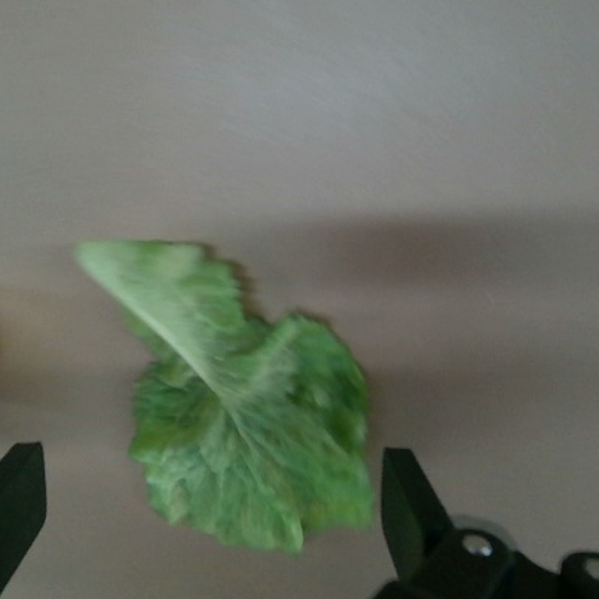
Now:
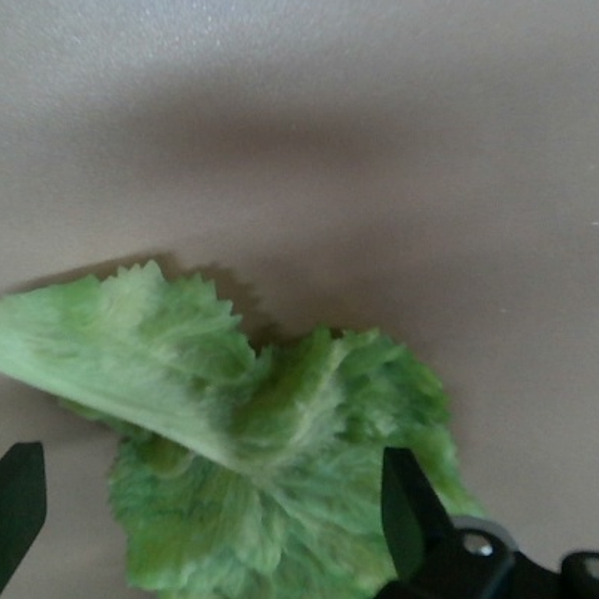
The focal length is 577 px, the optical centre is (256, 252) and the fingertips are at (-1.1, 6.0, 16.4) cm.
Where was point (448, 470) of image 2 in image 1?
[356, 442]
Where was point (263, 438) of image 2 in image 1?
[234, 372]
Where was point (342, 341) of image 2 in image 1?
[297, 322]
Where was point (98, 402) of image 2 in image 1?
[144, 315]
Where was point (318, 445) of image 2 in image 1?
[272, 396]
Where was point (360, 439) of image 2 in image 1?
[301, 402]
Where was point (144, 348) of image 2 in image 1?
[178, 293]
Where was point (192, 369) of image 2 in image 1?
[202, 315]
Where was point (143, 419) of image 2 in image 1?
[166, 335]
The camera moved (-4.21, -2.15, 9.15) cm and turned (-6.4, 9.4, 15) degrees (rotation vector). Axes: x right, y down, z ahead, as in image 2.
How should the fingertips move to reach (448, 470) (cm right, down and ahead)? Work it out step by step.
Match in image 1: (356, 442)
Lens distortion: small
With the camera's turn undone = (356, 442) rotated by (6.4, -9.4, -15) degrees = (295, 352)
Shift in x = 295 − 448 = -153 px
Pixels from centre = 295 − 256 = 39 px
Depth = (focal length × move right − pixels from centre × move ahead) / shift = (577 × (-4.21) − 39 × 9.15) / (-153) = (-2429.17 − 356.85) / (-153) = -2786.02 / (-153) = 18.2 cm
Right of the camera = (x − centre x) × depth / focal length = (448 − 256) × 18.2 / 577 = 6.1 cm
Down from the camera = (y − centre y) × depth / focal length = (470 − 252) × 18.2 / 577 = 6.9 cm
From the fingertips = (right, down, depth) − fingertips = (6.1, 6.9, 18.2) − (-1.1, 6.0, 16.4) = (7.2, 0.9, 1.8) cm
Between the fingers? no
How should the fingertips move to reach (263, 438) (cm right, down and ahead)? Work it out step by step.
Match in image 1: (234, 372)
Lens distortion: small
With the camera's turn undone = (234, 372) rotated by (6.4, -9.4, -15) degrees = (164, 322)
Shift in y = 322 − 438 = -116 px
Pixels from centre = 322 − 252 = 70 px
Depth = (focal length × move down − pixels from centre × move ahead) / shift = (577 × (-2.15) − 70 × 9.15) / (-116) = (-1240.55 − 640.5) / (-116) = -1881.05 / (-116) = 16.2 cm
Right of the camera = (x − centre x) × depth / focal length = (263 − 256) × 16.2 / 577 = 0.2 cm
Down from the camera = (y − centre y) × depth / focal length = (438 − 252) × 16.2 / 577 = 5.2 cm
From the fingertips = (right, down, depth) − fingertips = (0.2, 5.2, 16.2) − (-1.1, 6.0, 16.4) = (1.3, -0.8, -0.2) cm
Between the fingers? yes
